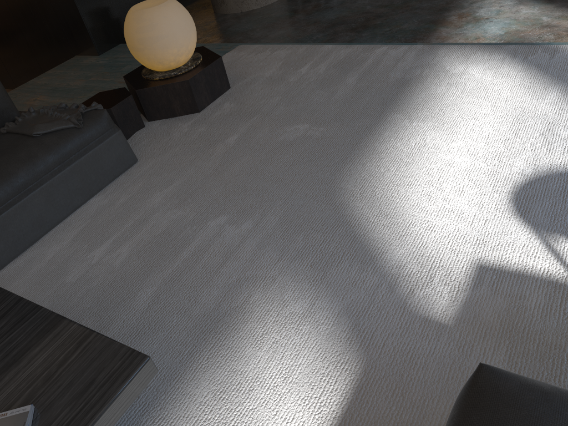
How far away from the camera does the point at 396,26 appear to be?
16.6 feet

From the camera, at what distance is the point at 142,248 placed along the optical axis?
2188mm

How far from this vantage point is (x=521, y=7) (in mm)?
4749

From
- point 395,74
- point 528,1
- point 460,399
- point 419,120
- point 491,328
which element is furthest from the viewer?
point 528,1

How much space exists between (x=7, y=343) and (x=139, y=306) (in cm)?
52

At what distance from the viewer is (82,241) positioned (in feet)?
7.65

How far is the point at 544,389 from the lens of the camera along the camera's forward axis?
3.16ft

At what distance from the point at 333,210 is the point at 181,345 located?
85 cm

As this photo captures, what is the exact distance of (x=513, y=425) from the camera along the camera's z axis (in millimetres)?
907

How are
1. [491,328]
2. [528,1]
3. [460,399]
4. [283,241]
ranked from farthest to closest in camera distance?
1. [528,1]
2. [283,241]
3. [491,328]
4. [460,399]

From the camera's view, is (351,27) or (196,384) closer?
(196,384)

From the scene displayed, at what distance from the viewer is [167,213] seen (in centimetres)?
237

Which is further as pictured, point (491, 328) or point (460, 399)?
point (491, 328)

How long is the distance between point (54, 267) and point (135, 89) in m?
1.40

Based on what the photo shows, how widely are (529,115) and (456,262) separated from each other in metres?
1.09

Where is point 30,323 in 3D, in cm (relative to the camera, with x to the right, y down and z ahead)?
(-77, 33, 149)

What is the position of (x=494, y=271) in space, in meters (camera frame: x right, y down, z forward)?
(0.72, 0.20, 1.68)

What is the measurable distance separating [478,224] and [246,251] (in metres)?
0.92

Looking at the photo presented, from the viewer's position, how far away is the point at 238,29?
20.1 feet

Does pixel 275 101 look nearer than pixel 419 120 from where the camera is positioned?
No

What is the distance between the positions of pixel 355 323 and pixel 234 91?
221 centimetres

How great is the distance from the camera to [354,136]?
258 centimetres

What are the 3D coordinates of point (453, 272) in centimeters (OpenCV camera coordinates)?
(59, 21, 172)
